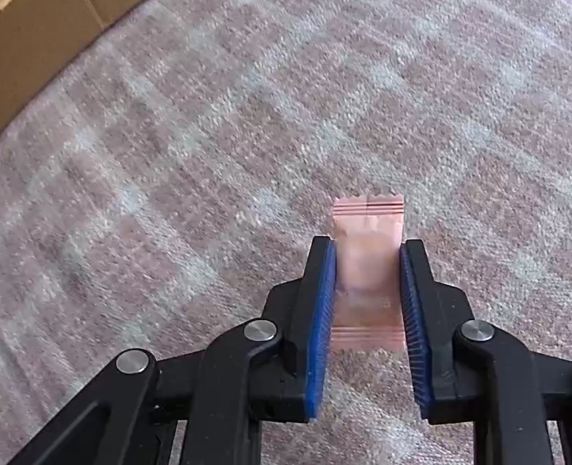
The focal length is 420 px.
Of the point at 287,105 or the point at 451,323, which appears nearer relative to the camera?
the point at 451,323

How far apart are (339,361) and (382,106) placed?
0.107m

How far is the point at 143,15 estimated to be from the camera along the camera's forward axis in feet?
0.717

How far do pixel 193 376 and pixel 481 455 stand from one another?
55 millimetres

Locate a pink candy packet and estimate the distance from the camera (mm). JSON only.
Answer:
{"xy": [366, 252], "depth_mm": 123}

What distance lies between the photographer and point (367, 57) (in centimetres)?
17.9

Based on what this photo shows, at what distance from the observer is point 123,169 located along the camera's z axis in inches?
7.29

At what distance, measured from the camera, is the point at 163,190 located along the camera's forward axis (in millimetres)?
178

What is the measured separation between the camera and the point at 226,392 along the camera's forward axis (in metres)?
0.071

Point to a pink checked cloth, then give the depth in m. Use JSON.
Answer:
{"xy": [495, 96], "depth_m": 0.161}

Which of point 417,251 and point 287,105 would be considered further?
point 287,105

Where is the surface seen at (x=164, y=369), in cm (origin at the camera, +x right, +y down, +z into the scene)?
(-2.6, 2.9, 8.2)

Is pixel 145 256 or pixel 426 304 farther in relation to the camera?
pixel 145 256

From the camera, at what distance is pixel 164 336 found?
157mm

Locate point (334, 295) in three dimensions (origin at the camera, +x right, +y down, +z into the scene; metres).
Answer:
(0.013, 0.018, 0.117)

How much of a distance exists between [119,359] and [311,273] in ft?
0.169

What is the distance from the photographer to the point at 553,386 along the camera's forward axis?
0.064 m

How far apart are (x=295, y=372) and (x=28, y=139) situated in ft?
0.676

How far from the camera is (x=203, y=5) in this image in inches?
8.32
